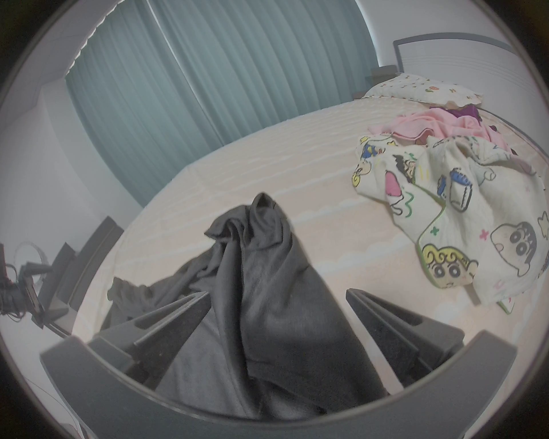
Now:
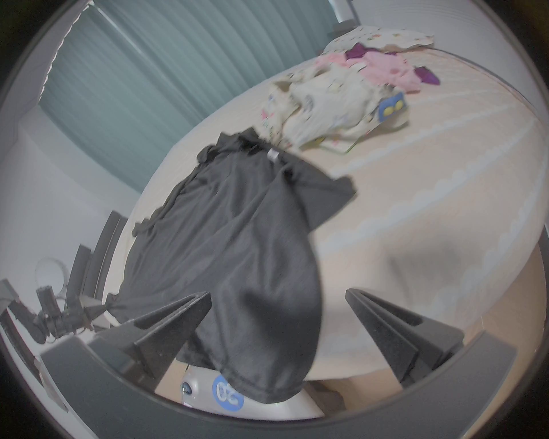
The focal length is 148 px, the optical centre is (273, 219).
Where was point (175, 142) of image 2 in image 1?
[189, 161]
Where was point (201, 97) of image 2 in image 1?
[226, 120]
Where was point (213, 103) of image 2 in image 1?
[238, 128]
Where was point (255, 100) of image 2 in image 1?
[306, 137]
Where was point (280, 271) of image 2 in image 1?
moved
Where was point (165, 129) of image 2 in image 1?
[182, 146]
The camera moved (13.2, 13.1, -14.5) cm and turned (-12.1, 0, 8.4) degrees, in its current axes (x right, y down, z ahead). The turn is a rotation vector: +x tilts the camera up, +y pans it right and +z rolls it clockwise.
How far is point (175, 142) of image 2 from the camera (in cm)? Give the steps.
Same point in image 1: (189, 161)
Lens distortion: too large to triangulate
Estimated depth ~ 143.3 cm
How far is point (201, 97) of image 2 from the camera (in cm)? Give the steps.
Same point in image 1: (226, 120)
Lens distortion: too large to triangulate
Estimated depth ~ 109.6 cm
